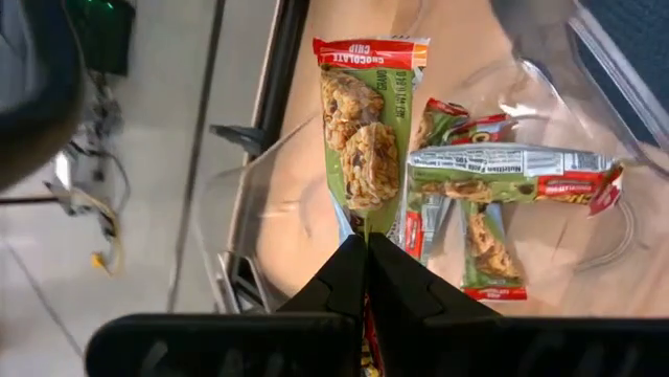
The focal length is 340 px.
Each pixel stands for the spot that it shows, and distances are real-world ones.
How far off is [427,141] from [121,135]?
2680 millimetres

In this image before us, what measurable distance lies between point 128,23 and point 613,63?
2.688 meters

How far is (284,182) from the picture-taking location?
345 millimetres

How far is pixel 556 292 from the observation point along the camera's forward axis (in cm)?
21.5

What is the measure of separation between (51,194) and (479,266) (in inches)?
137.84

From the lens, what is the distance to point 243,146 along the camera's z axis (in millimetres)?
340

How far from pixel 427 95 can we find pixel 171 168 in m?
2.074

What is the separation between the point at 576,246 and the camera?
0.683ft

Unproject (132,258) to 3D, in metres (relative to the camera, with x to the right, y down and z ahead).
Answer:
(-1.451, 0.467, 2.382)

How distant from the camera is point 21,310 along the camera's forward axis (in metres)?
3.726

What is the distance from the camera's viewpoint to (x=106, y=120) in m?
2.479

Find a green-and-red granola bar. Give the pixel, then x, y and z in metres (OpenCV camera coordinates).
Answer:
(360, 136), at (0.007, -0.017, 0.101)

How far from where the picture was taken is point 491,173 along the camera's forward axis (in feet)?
0.643

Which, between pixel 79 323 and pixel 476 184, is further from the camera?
pixel 79 323

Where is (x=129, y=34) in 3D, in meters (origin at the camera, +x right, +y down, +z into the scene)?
(-1.360, -1.034, 2.193)

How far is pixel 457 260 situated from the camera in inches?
9.25

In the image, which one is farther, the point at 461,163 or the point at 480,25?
the point at 480,25

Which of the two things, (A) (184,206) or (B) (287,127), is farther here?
(A) (184,206)
